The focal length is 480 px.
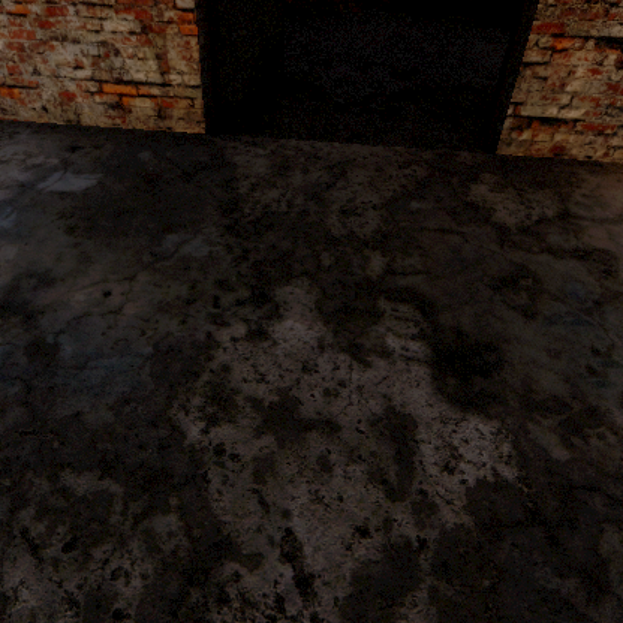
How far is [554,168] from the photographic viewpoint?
12.0ft

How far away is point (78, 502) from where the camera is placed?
1.62 meters

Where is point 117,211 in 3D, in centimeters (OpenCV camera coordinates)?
(-124, -64, 292)

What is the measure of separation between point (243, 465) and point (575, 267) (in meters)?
2.10

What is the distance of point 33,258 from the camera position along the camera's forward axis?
8.29 feet

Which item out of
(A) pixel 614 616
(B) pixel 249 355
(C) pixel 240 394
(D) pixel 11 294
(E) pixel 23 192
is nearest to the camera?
(A) pixel 614 616

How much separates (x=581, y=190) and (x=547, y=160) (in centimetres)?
49

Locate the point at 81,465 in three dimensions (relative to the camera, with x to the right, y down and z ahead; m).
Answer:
(-0.81, 0.52, 1.71)

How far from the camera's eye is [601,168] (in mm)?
3692

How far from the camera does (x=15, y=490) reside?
64.0 inches

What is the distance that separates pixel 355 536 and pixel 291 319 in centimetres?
98

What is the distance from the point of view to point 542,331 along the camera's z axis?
2.33m

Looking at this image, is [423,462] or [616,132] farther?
[616,132]

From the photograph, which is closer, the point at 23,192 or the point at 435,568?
the point at 435,568

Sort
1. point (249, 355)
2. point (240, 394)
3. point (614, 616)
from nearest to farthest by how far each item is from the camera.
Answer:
point (614, 616) → point (240, 394) → point (249, 355)

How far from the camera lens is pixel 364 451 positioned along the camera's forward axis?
5.98 ft

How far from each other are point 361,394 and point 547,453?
0.68 meters

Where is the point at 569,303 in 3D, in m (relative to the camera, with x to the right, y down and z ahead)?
(1.27, -0.06, 2.49)

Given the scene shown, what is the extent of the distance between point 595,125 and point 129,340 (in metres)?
3.64

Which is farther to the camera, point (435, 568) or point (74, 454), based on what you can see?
point (74, 454)

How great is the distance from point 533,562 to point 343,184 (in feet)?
7.92

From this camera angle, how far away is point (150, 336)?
216 centimetres

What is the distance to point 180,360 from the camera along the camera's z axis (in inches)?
81.6
